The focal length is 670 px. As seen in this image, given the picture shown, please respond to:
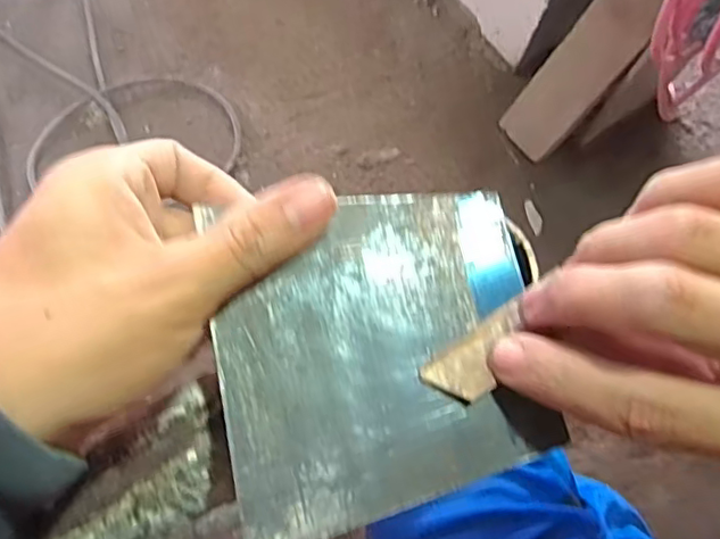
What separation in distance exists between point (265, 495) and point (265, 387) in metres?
0.030

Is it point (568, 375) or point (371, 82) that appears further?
point (371, 82)

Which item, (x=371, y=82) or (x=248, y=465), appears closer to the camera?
(x=248, y=465)

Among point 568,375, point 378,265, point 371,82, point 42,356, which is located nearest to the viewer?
point 42,356

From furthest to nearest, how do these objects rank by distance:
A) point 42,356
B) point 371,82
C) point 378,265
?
point 371,82 > point 378,265 > point 42,356

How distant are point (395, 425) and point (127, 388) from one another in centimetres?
7.7

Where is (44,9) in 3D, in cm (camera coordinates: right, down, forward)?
(-77.0, -63.5, 159.4)

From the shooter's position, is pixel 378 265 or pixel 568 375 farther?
pixel 378 265

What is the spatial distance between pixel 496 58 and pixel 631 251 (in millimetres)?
1532

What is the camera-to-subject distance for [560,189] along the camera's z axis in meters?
1.553

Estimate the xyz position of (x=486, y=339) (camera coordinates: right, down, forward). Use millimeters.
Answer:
(38, 21, 208)

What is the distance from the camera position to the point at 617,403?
0.571 feet

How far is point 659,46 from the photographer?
95.9 centimetres

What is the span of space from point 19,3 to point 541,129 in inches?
50.41

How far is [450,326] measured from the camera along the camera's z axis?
0.209 metres

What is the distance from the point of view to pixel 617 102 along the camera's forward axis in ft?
4.590

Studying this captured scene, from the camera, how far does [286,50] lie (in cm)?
161.1

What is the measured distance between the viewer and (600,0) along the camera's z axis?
1.265m

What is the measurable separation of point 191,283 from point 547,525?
0.419m

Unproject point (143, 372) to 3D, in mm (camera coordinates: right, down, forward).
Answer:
(-57, 27, 176)

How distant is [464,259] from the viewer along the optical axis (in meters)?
0.217

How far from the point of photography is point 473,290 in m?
0.214

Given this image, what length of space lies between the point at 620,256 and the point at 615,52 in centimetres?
127.9
